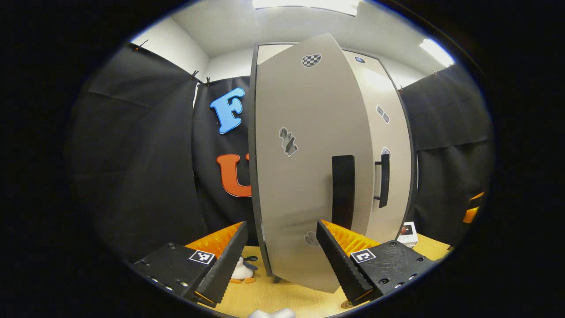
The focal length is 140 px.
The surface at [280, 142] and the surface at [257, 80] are 241 mm apart.
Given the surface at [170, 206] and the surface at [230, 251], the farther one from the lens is the surface at [170, 206].
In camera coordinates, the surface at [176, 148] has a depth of 707 mm.
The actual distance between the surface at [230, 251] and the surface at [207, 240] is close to 24 mm.
